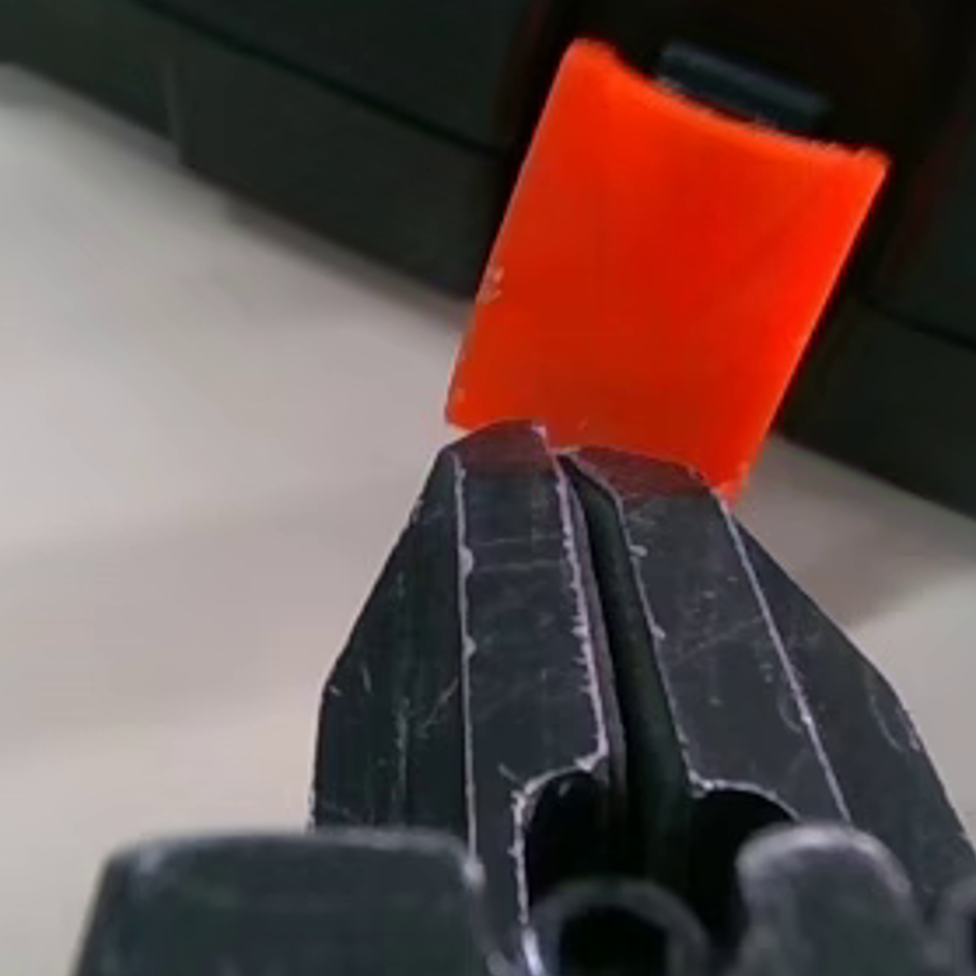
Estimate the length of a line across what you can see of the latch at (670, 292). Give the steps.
Actual size ≈ 2.7 cm
Endpoints: (500, 226), (807, 345)
Size in pixels = sqrt((807 - 500)^2 + (345 - 226)^2) = 329 px
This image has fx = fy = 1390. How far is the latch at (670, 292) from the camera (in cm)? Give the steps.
Distance from the camera = focal length * actual size / size in pixels = 1390 * 2.7 / 329 = 11.4 cm
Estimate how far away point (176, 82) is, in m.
0.152
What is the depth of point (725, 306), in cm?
11.1
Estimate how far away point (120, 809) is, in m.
0.118
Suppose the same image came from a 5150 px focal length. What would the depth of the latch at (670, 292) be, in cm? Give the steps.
Distance from the camera = focal length * actual size / size in pixels = 5150 * 2.7 / 329 = 42.3 cm
